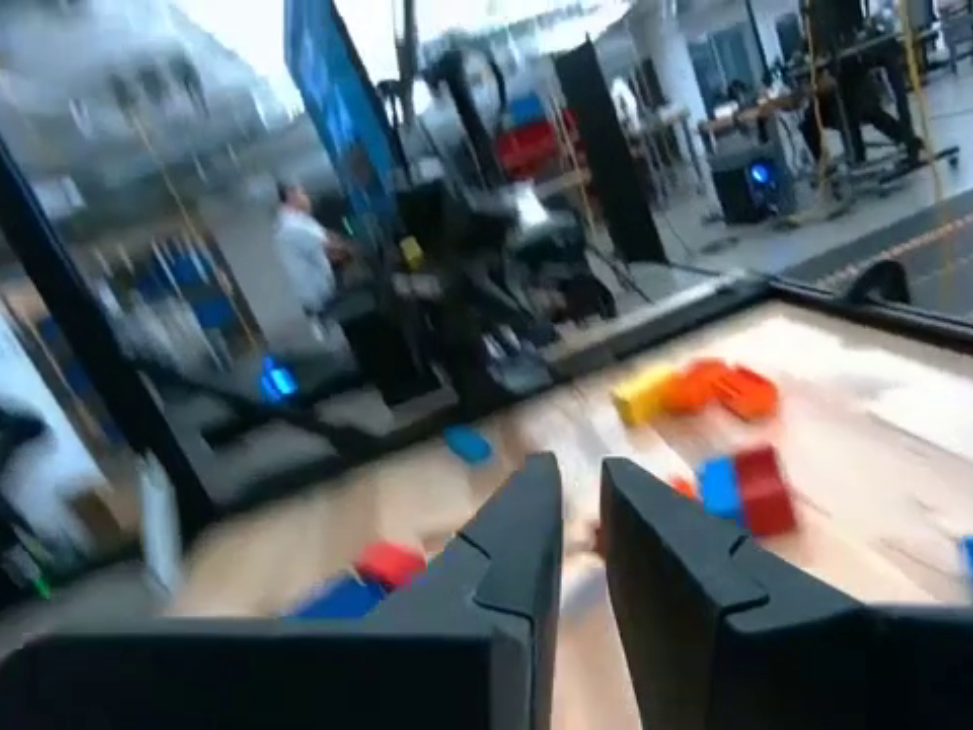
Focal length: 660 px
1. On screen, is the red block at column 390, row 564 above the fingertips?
No.
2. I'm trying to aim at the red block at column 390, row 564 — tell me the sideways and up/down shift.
10.7 cm to the left and 24.3 cm down, roughly.
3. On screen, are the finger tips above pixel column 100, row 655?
Yes.
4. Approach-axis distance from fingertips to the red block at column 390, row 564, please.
29.8 cm more.
